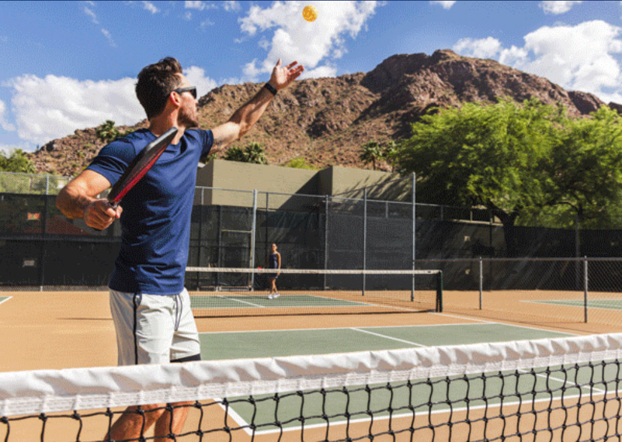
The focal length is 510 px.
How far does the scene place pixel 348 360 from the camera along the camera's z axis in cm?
220

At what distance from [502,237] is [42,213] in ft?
56.2

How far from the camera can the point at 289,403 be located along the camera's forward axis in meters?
4.45

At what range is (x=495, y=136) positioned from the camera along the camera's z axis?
70.9 ft

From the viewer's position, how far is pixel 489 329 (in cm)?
926

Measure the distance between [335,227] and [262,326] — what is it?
331 inches

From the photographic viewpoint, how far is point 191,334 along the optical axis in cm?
233

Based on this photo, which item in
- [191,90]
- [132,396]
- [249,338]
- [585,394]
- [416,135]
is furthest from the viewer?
[416,135]

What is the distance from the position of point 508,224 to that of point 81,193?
24764 mm

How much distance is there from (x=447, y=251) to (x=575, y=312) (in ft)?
23.2

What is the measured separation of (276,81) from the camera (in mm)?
2926

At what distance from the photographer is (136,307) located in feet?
6.76

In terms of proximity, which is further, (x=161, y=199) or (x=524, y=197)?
(x=524, y=197)

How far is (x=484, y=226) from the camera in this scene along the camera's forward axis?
2091cm

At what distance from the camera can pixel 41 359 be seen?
591cm

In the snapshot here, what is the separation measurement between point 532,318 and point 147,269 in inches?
443

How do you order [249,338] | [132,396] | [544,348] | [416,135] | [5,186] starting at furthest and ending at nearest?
[416,135], [5,186], [249,338], [544,348], [132,396]

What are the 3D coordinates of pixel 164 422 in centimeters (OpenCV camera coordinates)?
(-61, 84, 214)

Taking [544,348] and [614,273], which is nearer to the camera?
[544,348]

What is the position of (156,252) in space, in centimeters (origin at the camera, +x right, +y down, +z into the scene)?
(-64, 13, 211)

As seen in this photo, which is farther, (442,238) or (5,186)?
(442,238)

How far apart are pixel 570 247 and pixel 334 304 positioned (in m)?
14.8

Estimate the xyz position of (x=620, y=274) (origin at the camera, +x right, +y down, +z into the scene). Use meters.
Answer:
(13.67, 2.34, 22.61)
